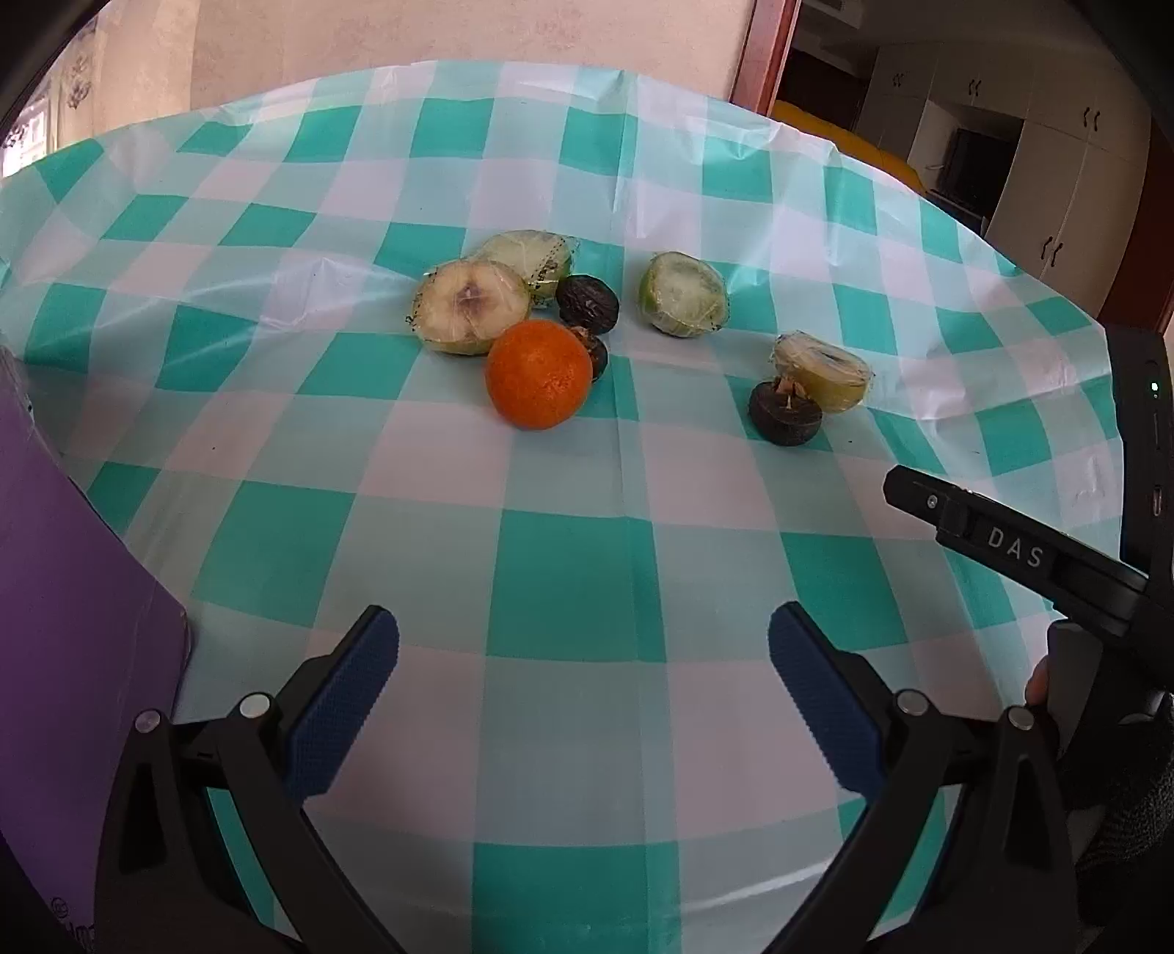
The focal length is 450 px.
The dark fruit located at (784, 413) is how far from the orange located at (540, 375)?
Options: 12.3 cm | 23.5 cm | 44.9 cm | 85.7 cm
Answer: 12.3 cm
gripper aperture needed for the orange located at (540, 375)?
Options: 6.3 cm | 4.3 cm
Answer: 4.3 cm
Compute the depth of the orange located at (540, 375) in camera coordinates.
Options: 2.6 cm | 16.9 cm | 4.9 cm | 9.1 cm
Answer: 16.9 cm
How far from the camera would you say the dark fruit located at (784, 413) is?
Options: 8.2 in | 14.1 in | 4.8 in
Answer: 8.2 in
